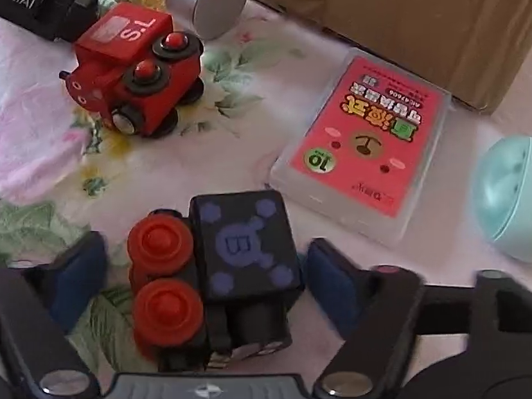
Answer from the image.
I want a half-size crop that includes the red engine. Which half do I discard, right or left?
right

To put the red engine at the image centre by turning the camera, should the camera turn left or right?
left

